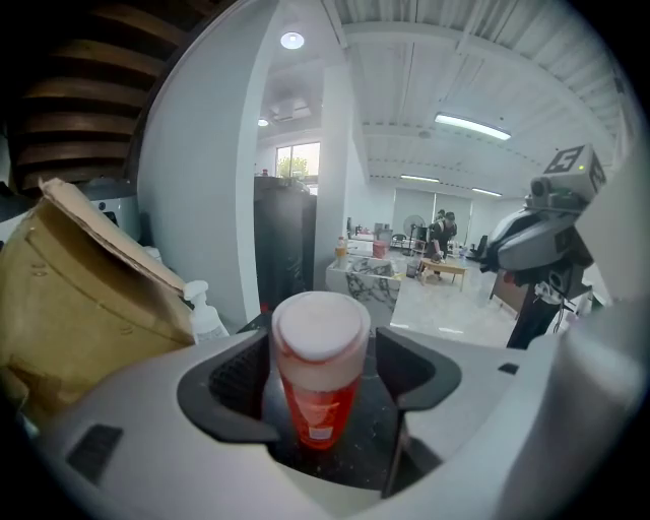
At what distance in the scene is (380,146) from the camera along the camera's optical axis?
131.22 inches

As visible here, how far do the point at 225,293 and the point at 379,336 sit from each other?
0.775 metres

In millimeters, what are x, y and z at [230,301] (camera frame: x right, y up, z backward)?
(-453, -211, -660)

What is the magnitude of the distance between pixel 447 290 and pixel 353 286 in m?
2.958

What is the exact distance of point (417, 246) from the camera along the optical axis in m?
4.670

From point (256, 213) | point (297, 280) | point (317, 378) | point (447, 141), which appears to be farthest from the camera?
point (447, 141)

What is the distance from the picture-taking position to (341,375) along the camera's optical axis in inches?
2.66

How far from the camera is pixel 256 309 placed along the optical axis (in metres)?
0.703

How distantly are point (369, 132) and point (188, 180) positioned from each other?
3330 mm

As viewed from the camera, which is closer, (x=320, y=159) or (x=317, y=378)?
(x=317, y=378)

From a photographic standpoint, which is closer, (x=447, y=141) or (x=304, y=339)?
(x=304, y=339)

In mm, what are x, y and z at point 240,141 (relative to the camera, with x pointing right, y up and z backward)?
(-309, 430, -445)

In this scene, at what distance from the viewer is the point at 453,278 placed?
116.96 inches

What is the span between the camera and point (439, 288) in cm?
272.2

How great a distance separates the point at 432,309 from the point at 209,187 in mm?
2933

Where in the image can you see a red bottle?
(317,401)

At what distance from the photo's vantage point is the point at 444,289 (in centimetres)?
266.9

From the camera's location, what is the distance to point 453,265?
2792 millimetres
